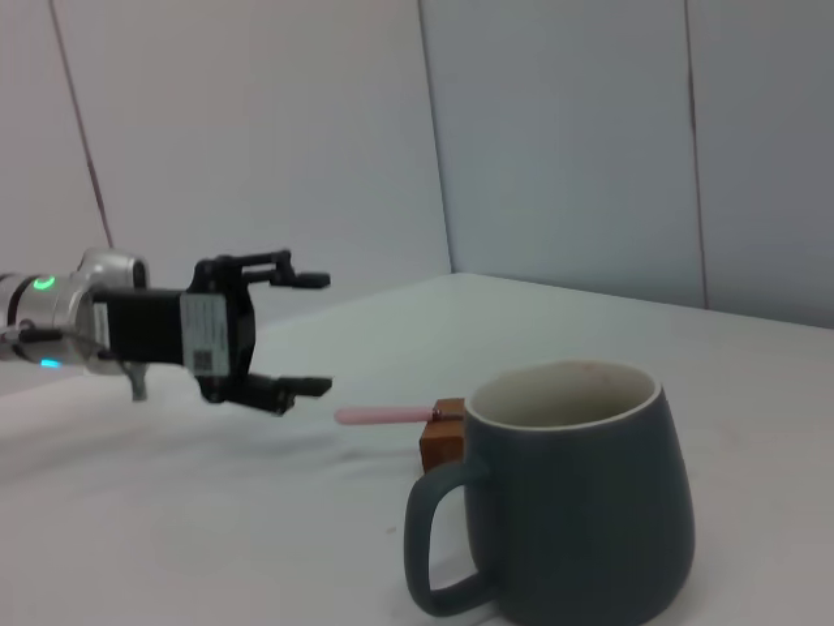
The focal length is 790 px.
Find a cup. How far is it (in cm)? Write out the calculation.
Pixel: (587, 502)
Edge pixels: (411, 493), (688, 493)
Span in pixels = 688 − 411 = 277 px
Real span ≈ 10.9 cm
Distance from the camera = focal length × real span ÷ span in pixels = 790 × 10.9 ÷ 277 = 31.1 cm
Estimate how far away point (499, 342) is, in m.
0.709
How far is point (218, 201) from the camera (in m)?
0.859
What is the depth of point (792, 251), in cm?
65.2
